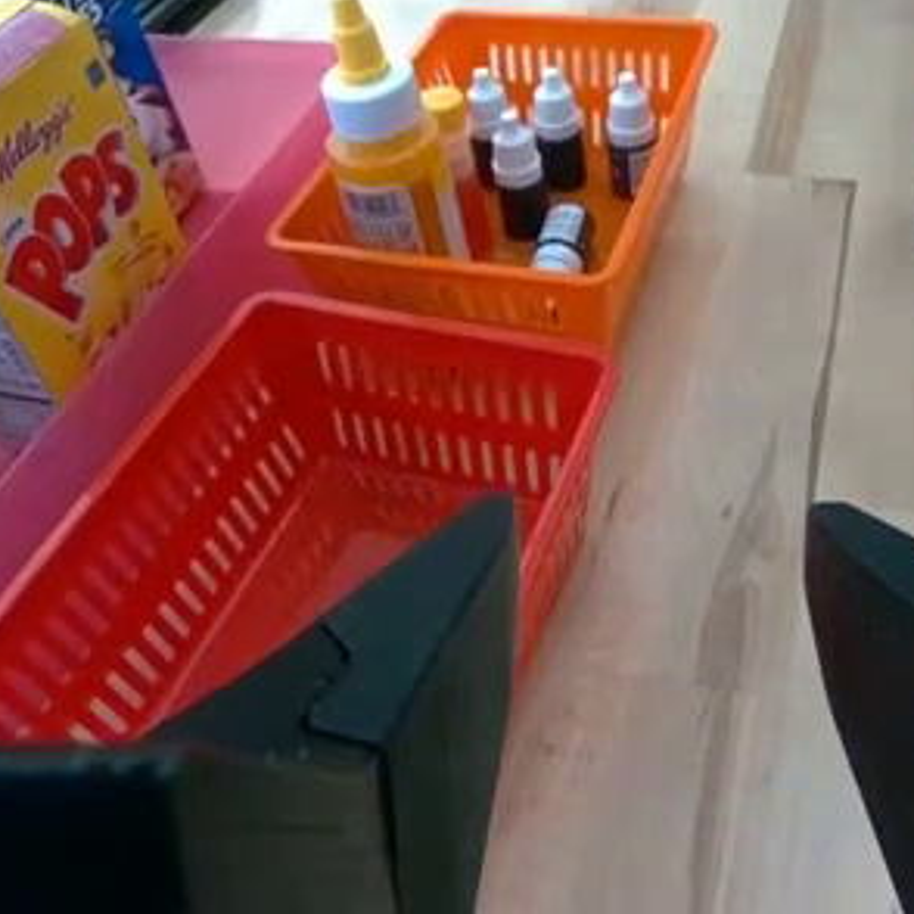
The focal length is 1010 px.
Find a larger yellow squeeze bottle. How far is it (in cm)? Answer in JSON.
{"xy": [387, 153], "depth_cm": 29.4}
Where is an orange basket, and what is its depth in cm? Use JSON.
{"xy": [352, 415], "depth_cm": 30.2}
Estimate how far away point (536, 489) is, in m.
0.29
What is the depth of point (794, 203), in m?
0.39
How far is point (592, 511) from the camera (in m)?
0.30
